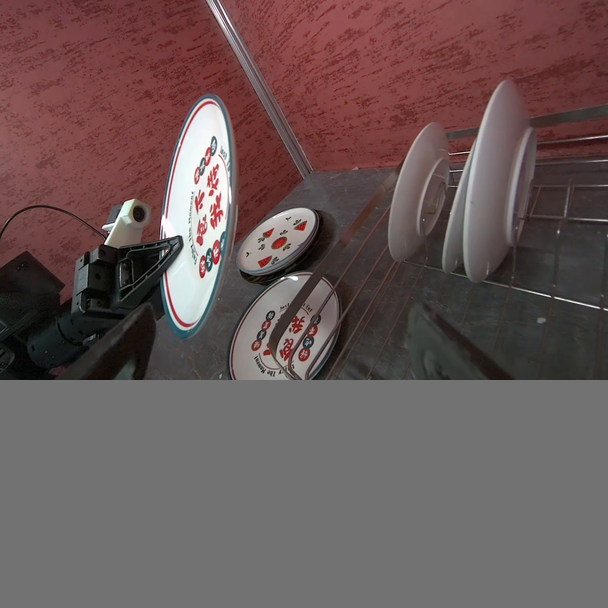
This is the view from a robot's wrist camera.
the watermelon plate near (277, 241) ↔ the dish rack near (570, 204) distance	47.9 centimetres
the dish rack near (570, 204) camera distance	37.4 centimetres
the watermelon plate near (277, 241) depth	60.7 centimetres
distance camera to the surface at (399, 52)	52.3 centimetres
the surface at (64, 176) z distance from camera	56.6 centimetres
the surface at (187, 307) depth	22.8 centimetres
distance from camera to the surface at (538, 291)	31.1 centimetres
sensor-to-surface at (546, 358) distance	26.7 centimetres
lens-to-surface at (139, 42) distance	64.9 centimetres
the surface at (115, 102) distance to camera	62.1 centimetres
